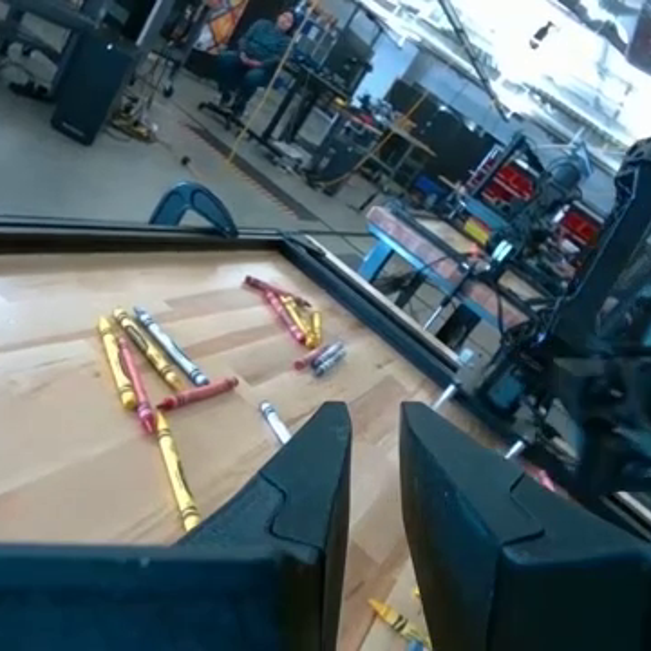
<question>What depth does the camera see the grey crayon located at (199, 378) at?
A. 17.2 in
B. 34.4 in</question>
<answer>A. 17.2 in</answer>
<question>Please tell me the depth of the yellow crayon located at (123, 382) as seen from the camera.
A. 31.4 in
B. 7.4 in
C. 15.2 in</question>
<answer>C. 15.2 in</answer>
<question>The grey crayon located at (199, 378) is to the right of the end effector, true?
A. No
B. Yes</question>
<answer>A. No</answer>
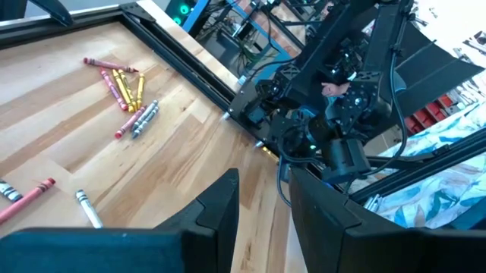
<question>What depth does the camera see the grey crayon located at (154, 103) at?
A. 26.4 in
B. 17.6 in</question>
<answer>B. 17.6 in</answer>
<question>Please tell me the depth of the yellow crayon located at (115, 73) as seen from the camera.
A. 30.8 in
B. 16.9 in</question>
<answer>B. 16.9 in</answer>
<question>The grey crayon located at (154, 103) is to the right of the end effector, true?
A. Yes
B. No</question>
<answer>B. No</answer>
